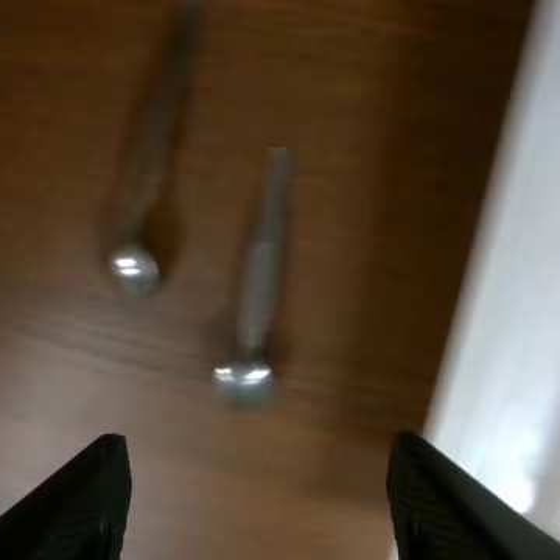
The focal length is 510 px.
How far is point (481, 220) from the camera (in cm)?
19.9
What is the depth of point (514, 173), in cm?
18.8
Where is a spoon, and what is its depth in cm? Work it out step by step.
Position in the image: (134, 269)
Endpoints: (131, 294), (168, 46)
Apparent size = √((168 - 131)² + (294 - 46)²) = 251 px
Real size ≈ 11.1 cm
Distance from the camera = focal length · real size / apparent size = 510 · 11.1 / 251 = 22.6 cm
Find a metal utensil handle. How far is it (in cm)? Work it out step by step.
Position in the image: (263, 266)
Endpoints: (252, 351), (280, 147)
Apparent size = √((280 - 252)² + (351 - 147)²) = 206 px
Real size ≈ 9.5 cm
Distance from the camera = focal length · real size / apparent size = 510 · 9.5 / 206 = 23.5 cm
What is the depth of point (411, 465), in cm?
8.2
